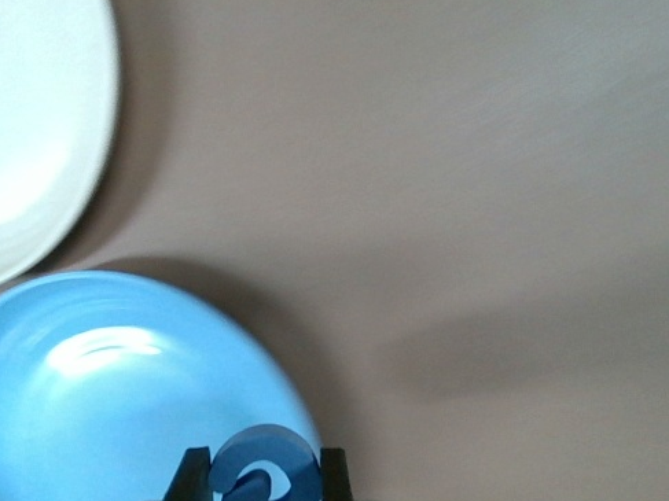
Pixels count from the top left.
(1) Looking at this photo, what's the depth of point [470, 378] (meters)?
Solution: approximately 0.230m
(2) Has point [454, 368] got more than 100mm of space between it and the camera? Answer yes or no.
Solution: yes
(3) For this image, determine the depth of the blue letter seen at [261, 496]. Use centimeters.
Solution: approximately 14.1cm
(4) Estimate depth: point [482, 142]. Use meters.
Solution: approximately 0.221m
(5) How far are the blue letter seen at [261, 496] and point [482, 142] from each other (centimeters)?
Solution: approximately 15.8cm
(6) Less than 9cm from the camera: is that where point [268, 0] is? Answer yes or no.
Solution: no
